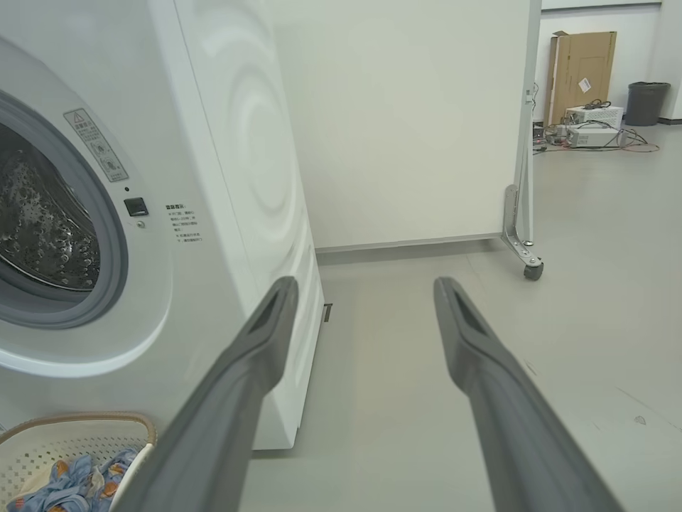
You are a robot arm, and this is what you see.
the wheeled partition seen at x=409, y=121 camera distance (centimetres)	91.1
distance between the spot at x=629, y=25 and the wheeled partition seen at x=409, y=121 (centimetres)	270.5
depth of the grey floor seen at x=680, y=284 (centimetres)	84.1
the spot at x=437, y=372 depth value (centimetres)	71.0
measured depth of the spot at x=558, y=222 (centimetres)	123.3
